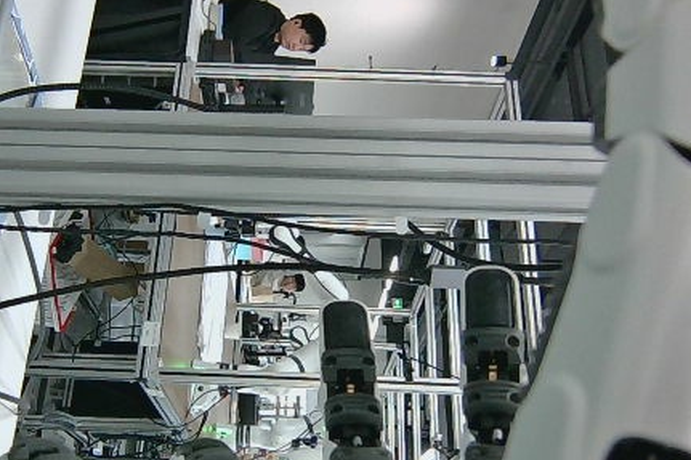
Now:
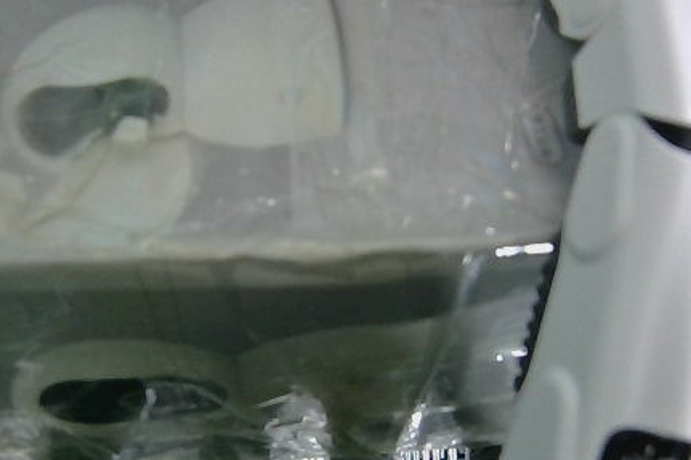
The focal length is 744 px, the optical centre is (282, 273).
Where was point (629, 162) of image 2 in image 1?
moved
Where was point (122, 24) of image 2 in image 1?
out of view
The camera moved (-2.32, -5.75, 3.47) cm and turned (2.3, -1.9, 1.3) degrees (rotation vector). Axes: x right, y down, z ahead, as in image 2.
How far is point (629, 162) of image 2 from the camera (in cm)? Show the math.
Same point in image 1: it moved, so can't triangulate
Estimated depth ≈ 11.6 cm
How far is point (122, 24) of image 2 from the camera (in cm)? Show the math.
Same point in image 1: out of view, so can't triangulate
Estimated depth ≈ 18.2 cm
